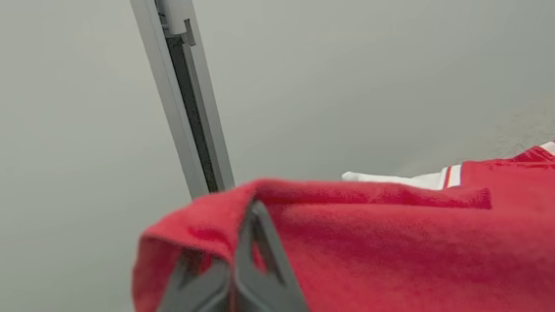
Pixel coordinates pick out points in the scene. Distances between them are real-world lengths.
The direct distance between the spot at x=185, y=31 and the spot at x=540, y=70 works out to 77.7 cm.
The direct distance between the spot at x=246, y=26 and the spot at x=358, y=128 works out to 26.4 cm.
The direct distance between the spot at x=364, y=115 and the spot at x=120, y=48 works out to 41.7 cm.
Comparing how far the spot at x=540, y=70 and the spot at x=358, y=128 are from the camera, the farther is the spot at x=540, y=70.
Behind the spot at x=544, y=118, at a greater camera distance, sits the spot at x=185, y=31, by 13.5 cm.
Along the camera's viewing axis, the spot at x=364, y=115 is 82.1 cm out.
